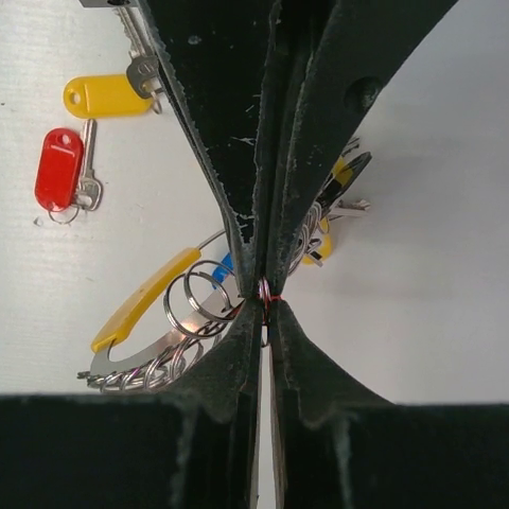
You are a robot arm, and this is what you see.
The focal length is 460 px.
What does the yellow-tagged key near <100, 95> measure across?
Best guess: 2.1cm.
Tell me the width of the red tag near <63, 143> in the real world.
I'd say 2.3cm.
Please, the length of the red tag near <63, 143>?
It measures roughly 4.9cm.
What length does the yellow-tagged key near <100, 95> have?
My estimate is 4.1cm.
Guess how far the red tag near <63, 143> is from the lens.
Around 25.8cm.
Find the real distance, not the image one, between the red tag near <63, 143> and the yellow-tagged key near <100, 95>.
About 3.5cm apart.
